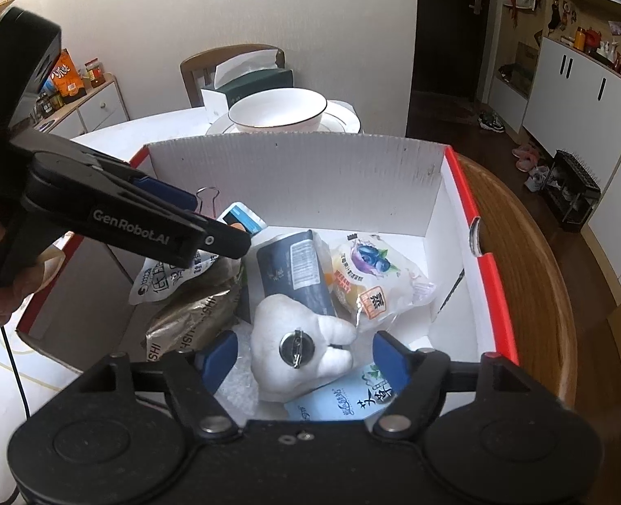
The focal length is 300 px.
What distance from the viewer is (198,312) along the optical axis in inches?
7.37

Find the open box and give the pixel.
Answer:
(456, 247)

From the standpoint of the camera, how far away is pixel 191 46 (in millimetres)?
971

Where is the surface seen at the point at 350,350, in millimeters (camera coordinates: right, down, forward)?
(25, 60, 181)

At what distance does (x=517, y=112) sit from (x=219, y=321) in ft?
8.829

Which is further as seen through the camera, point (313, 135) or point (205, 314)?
point (313, 135)

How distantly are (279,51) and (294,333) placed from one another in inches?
42.53

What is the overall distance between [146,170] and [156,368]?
24.3cm

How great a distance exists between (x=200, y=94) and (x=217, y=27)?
1.038 feet

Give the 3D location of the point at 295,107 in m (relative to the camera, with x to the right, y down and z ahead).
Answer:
(-0.018, -0.185, 0.356)

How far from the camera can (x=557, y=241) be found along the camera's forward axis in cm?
129.1

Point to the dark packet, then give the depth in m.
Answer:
[296, 272], 0.197 m

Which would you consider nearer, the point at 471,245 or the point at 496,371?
the point at 496,371

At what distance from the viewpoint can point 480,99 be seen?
2358 mm

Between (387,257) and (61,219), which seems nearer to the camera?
(61,219)

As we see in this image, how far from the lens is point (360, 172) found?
0.839ft

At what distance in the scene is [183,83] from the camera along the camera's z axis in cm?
109.7

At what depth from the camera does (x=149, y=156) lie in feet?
0.856

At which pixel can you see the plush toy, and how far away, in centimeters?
(301, 349), 15.1 centimeters

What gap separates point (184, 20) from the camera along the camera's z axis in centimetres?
87.6
